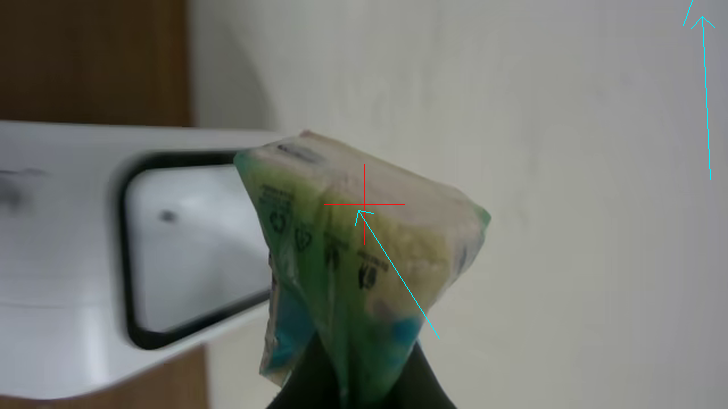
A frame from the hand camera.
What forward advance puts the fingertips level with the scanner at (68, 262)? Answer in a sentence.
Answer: The approach-axis offset between the TCP and the scanner at (68, 262) is 0.8 in.
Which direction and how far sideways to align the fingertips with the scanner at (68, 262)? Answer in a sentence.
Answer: The left/right gap between the gripper fingers and the scanner at (68, 262) measures 3.4 in to the left.
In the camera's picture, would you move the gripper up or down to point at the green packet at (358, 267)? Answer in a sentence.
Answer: As shown by the wrist cam, the gripper reaches the green packet at (358, 267) in aim by moving up.
